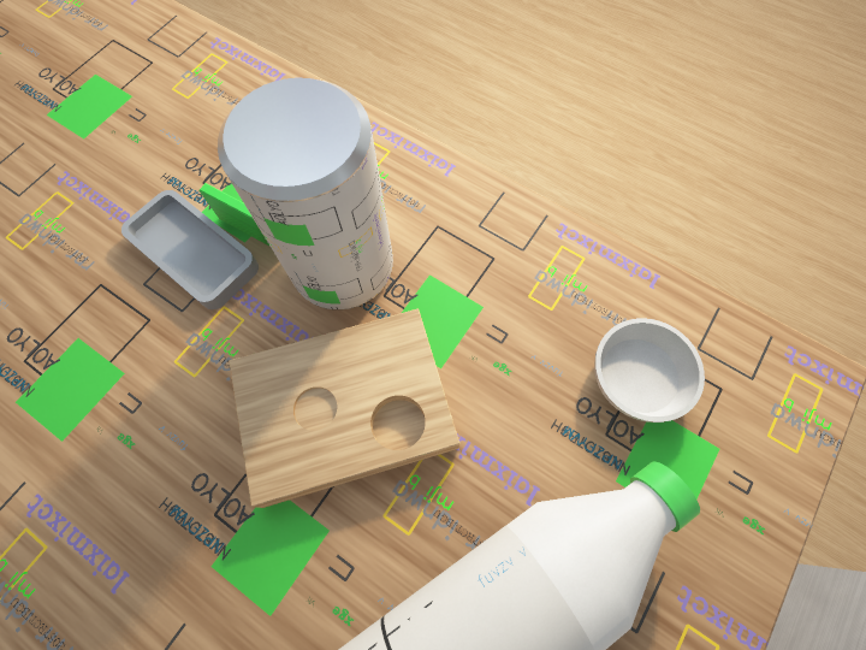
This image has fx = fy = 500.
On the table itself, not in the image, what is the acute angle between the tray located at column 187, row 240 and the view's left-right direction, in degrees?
About 39°.

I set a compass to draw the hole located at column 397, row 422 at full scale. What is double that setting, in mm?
About 30 mm.

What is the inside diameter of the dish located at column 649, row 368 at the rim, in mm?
About 54 mm.

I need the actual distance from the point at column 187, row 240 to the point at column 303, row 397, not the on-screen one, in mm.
About 141 mm.

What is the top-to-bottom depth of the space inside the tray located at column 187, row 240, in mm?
About 8 mm.

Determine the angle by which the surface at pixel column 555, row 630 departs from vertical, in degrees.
About 77°.

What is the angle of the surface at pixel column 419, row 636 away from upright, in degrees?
About 51°.

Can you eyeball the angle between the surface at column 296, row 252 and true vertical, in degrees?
About 0°.

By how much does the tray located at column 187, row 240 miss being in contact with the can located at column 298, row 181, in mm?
About 22 mm.

